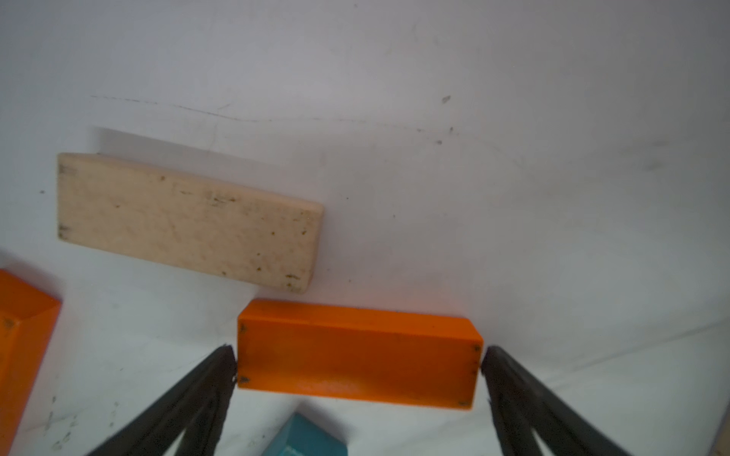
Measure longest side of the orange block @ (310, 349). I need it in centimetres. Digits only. 8.8
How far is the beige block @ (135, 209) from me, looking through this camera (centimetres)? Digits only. 8.6
